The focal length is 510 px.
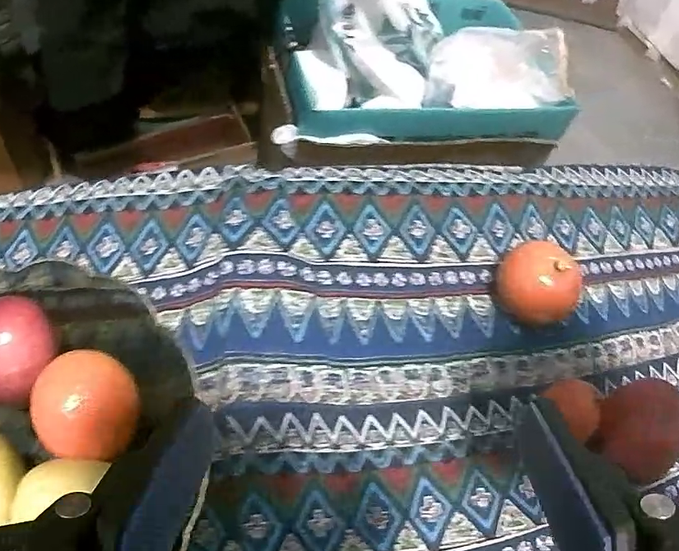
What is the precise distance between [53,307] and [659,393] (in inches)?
15.58

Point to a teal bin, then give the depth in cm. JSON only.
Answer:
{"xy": [433, 119], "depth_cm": 51.8}

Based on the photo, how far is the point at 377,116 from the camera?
0.50 meters

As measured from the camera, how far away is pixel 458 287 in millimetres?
372

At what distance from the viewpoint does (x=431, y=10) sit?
66.1 cm

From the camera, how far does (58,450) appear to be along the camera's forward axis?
22.8cm

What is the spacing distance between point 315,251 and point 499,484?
0.667 feet

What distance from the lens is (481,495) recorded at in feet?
0.94

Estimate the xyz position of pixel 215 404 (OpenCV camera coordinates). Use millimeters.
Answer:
(-72, 74, 279)

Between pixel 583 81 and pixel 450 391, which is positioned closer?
pixel 450 391

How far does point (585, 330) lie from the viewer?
0.37 meters

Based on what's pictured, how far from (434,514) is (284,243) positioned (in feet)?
0.66

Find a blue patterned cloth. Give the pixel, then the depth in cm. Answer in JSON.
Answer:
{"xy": [351, 243], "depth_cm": 36.7}

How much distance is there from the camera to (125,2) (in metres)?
0.46

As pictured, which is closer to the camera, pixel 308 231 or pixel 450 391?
pixel 450 391

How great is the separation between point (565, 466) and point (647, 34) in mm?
2017

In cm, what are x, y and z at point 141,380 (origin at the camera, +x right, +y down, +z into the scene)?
(-11.6, 6.2, 27.7)

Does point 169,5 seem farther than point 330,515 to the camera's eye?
Yes

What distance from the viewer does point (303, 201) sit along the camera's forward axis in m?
0.38

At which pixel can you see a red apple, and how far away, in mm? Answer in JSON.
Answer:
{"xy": [9, 349], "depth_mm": 240}
